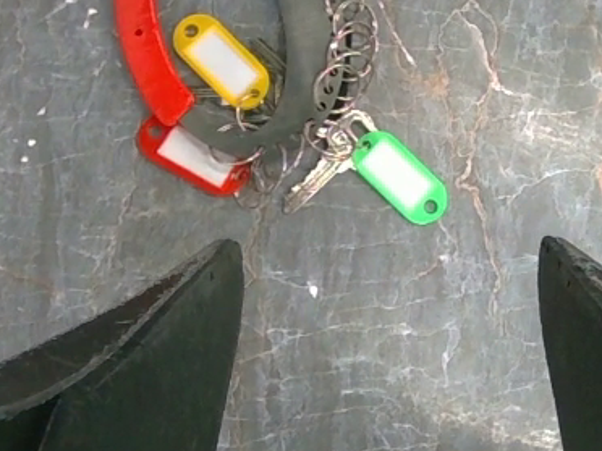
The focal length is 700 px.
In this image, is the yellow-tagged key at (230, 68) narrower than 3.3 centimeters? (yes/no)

yes

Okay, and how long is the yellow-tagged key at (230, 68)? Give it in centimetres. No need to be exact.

5 centimeters

